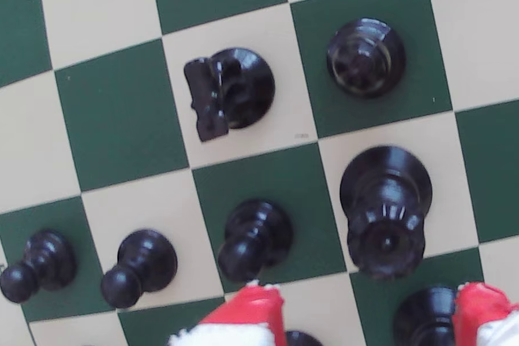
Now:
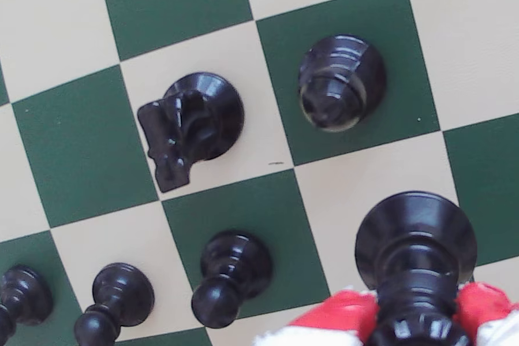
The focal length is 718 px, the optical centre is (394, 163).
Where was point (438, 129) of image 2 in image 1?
[450, 109]
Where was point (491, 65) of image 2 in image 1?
[500, 53]
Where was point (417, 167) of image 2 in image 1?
[430, 144]
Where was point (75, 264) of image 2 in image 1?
[101, 230]
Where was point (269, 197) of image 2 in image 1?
[294, 168]
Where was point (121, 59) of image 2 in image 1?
[163, 33]
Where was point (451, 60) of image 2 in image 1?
[464, 48]
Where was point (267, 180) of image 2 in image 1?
[292, 152]
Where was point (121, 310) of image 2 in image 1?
[145, 273]
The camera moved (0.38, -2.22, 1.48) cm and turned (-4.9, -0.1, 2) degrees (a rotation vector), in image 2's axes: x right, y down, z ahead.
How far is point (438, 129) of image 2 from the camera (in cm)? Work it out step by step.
Same point in image 1: (450, 109)
Lens distortion: small
With the camera's turn undone = (450, 109) rotated by (4.9, 0.1, -2) degrees = (449, 45)
Shift in y = 45 - 129 = -84 px
Pixels from centre = 45 - 163 = -118 px
Depth = (focal length * move down - pixels from centre * move ahead) / shift = (718 * (-2.22) - (-118) * 1.48) / (-84) = (-1593.96 - (-174.64)) / (-84) = -1419.32 / (-84) = 16.9 cm
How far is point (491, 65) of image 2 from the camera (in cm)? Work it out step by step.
Same point in image 1: (500, 53)
Lens distortion: small
With the camera's turn undone = (500, 53) rotated by (4.9, 0.1, -2) degrees = (498, -15)
Shift in y = -15 - 65 = -80 px
Pixels from centre = -15 - 163 = -178 px
Depth = (focal length * move down - pixels from centre * move ahead) / shift = (718 * (-2.22) - (-178) * 1.48) / (-80) = (-1593.96 - (-263.44)) / (-80) = -1330.52 / (-80) = 16.6 cm
